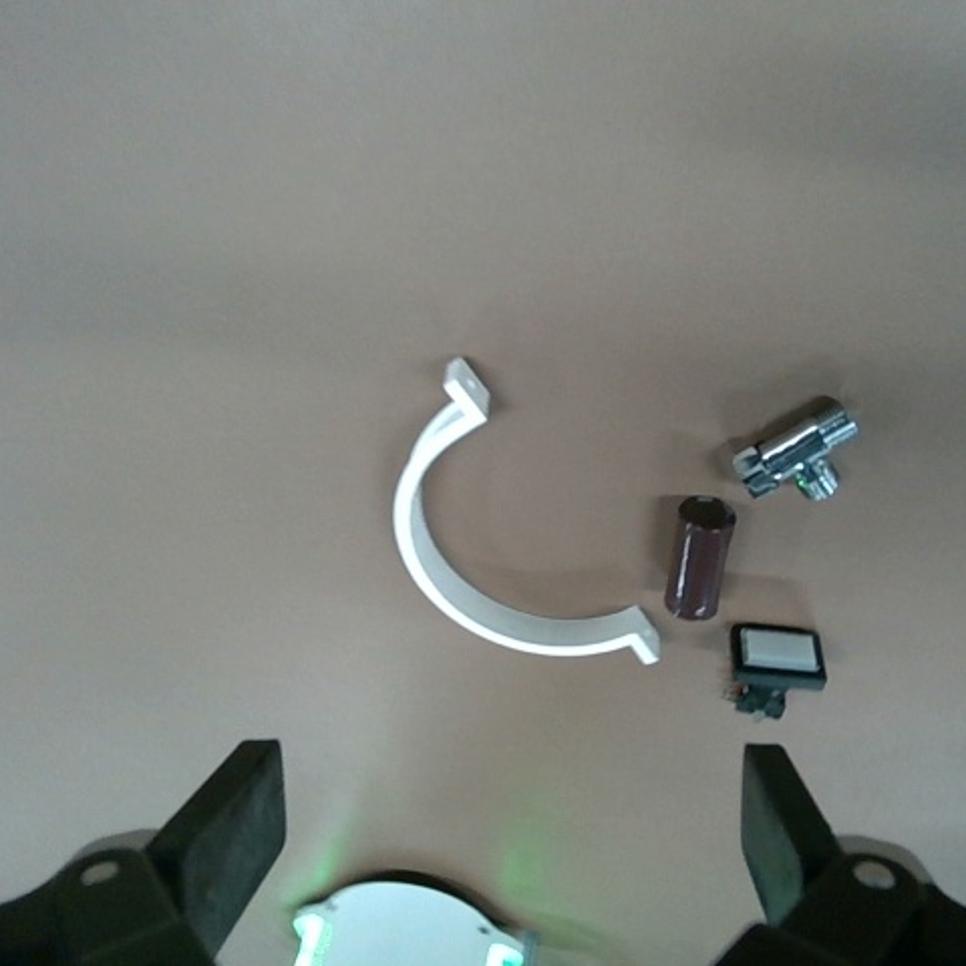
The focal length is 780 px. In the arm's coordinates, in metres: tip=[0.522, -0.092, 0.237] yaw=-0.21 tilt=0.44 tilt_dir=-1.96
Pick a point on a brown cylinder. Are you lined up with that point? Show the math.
Brown cylinder: pixel (705, 518)
Spot straight below the gripper: (580, 370)
Error right in the image ≈ 0.063 m
Error up in the image ≈ -0.070 m
Image right, in the arm's axes = (cos(yaw), sin(yaw)) = (cos(-0.21), sin(-0.21)) = (0.978, -0.208)
Image up, in the arm's axes = (-sin(yaw), cos(yaw)) = (0.208, 0.978)
Move = error right × image right + error up × image up = 0.063 × (0.978, -0.208) + (-0.070) × (0.208, 0.978) = (0.047, -0.082) m
Goal = tip + move = (0.522, -0.092) + (0.047, -0.082) = (0.569, -0.174) m
Distance to move = √(0.047² + (-0.082)²) = 0.095 m
Lined up (within 0.02 m)? 0.095 ≥ 0.02, so no
